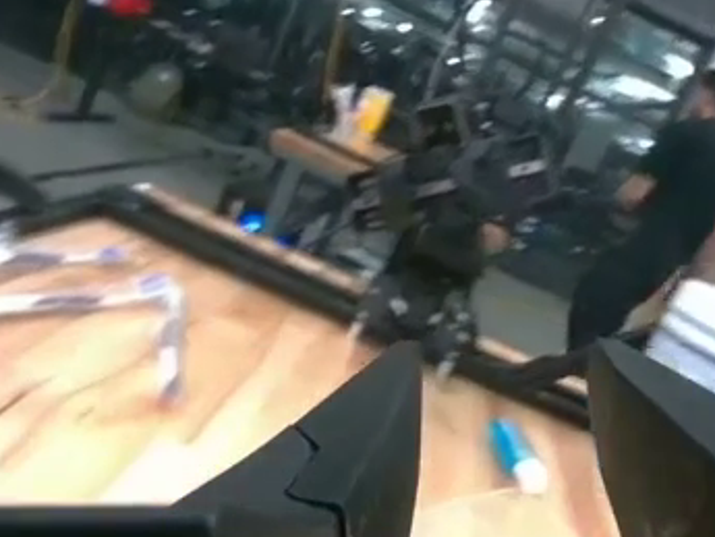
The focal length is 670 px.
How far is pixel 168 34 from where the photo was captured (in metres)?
4.55

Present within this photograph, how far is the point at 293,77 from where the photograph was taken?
15.772 feet

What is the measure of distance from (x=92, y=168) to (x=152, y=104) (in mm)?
1575

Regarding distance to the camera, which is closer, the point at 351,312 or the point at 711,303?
the point at 711,303

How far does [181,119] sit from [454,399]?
16.297 feet

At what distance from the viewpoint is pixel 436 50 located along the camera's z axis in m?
4.68

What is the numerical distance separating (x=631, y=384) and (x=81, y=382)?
0.45 metres

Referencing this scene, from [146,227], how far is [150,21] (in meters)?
4.17

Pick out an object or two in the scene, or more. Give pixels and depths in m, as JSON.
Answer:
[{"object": "holder", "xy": [510, 446], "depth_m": 0.594}, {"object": "table", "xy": [251, 355], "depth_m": 0.607}]

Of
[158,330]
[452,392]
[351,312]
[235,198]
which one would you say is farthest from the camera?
[235,198]

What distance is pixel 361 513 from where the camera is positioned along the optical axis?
6.4 centimetres

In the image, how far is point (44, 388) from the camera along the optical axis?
45.2cm

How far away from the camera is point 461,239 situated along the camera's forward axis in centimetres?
70.2

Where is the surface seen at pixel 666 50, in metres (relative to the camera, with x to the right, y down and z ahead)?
(2.235, -1.580, 4.553)

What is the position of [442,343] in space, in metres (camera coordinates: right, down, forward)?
(0.097, 0.083, 0.746)

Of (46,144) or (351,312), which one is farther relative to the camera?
(46,144)

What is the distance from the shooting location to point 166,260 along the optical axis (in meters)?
0.73

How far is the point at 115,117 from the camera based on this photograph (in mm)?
5138
